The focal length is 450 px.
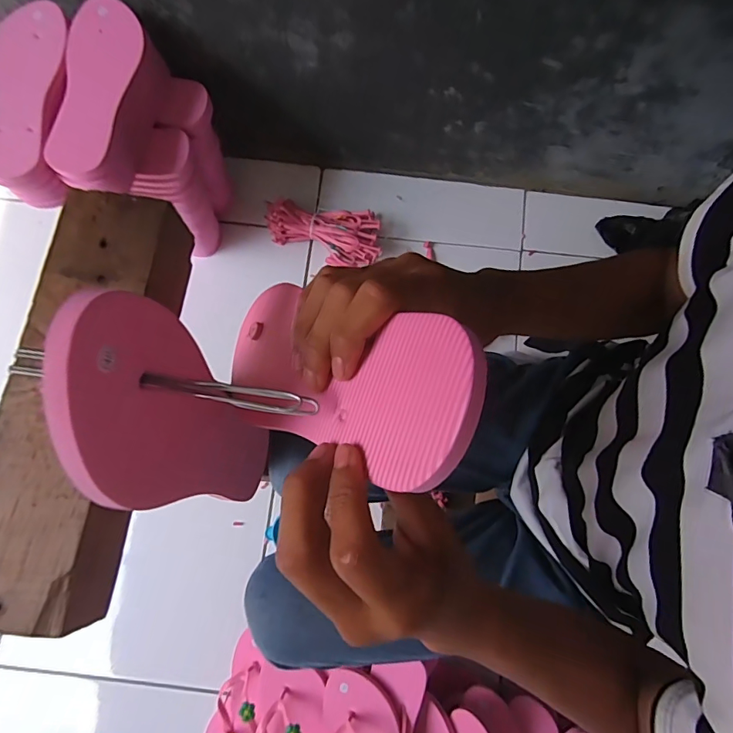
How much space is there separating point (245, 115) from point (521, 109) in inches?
17.64

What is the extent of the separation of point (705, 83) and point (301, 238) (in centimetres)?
63.4

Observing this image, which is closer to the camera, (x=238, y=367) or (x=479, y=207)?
(x=238, y=367)

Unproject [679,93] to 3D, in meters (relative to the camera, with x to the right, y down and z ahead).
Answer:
(0.426, -0.370, 0.587)

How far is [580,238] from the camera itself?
0.807 m

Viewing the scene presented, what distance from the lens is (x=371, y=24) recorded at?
592 mm

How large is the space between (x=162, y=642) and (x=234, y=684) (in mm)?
142

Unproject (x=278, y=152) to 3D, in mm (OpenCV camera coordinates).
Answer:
(-160, -397, 844)

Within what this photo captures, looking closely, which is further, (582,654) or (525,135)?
(525,135)

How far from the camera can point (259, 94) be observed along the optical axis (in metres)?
0.724

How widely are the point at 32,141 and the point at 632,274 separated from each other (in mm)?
690

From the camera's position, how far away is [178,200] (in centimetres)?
66.4

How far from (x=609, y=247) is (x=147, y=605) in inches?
38.30

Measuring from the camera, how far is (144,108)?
25.17 inches

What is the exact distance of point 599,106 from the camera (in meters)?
0.639

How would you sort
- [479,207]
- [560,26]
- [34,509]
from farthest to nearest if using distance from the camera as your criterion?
[479,207], [560,26], [34,509]

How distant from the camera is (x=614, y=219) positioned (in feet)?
2.537

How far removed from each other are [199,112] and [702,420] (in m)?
0.703

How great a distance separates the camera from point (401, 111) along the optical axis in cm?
71.3

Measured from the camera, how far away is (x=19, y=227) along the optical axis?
893 millimetres

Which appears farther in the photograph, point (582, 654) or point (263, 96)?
point (263, 96)

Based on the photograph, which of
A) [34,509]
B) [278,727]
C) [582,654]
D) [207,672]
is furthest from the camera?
[207,672]

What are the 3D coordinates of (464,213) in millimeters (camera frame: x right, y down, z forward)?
(187, -290, 837)
